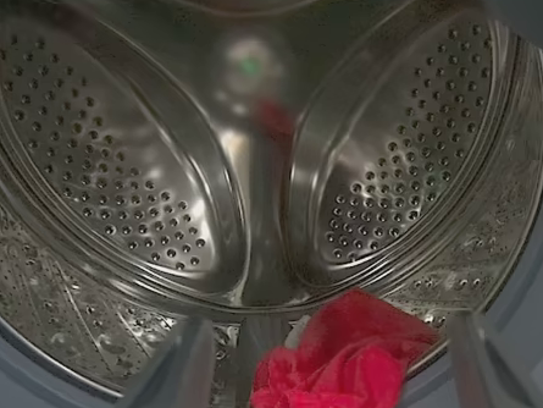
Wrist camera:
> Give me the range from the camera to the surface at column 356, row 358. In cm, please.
32.1cm
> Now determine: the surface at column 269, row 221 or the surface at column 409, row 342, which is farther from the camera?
The surface at column 269, row 221
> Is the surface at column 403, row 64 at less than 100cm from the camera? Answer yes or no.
Yes
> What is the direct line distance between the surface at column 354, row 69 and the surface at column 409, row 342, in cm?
24.5cm
